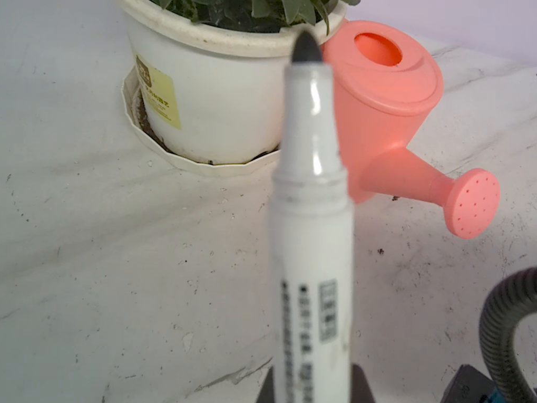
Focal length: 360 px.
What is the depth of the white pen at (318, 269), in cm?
5.4
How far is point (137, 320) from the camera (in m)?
0.24
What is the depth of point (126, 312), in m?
0.24
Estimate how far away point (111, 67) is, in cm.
34.8
